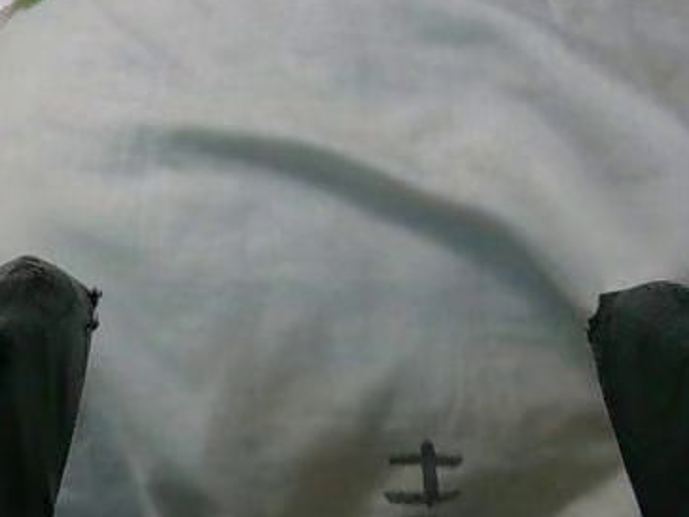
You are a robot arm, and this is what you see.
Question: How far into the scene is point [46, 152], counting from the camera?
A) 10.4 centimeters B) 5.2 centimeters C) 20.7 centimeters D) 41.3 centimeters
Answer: C)

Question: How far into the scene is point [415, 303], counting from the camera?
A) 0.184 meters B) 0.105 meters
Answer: A)

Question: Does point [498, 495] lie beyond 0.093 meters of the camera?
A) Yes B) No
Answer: A)

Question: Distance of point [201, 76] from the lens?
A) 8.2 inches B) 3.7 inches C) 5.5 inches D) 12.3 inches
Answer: A)

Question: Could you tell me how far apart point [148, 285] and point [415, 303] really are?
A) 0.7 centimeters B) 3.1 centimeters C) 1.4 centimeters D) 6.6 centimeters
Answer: D)

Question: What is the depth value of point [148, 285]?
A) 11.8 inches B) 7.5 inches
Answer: B)

